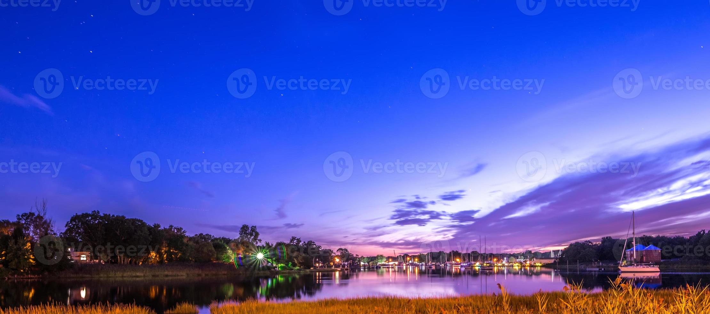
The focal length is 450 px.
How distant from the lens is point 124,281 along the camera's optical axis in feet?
225

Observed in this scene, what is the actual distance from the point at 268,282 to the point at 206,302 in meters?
38.4

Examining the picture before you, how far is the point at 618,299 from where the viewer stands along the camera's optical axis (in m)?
9.30

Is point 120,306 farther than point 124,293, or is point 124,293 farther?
point 124,293

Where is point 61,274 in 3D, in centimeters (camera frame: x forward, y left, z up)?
(7275, 4739, -1896)

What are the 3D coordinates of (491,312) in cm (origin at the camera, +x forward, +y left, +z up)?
(1052, -319, -364)

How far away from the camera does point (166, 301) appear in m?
40.5

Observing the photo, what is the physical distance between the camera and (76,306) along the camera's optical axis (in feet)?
111

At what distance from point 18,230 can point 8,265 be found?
6764 millimetres

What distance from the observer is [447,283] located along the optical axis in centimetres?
7900

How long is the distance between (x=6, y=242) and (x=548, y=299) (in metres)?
80.8

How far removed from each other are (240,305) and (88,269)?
64.6 meters

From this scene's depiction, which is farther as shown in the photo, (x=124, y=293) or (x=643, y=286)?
(x=643, y=286)

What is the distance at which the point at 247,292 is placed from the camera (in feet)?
174

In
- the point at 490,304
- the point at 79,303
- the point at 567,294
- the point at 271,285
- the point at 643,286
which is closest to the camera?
the point at 567,294

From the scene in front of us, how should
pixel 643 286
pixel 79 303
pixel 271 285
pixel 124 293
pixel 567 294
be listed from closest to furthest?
pixel 567 294
pixel 79 303
pixel 124 293
pixel 643 286
pixel 271 285

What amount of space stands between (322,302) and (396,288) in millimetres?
40278

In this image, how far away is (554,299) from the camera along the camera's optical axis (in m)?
21.9

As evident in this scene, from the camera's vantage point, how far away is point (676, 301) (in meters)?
8.87

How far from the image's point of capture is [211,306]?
27875 mm

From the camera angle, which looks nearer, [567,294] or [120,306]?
[567,294]

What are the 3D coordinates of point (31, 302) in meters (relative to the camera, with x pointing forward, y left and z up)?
(37.47, 26.97, -12.14)

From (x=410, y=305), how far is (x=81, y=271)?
244 feet
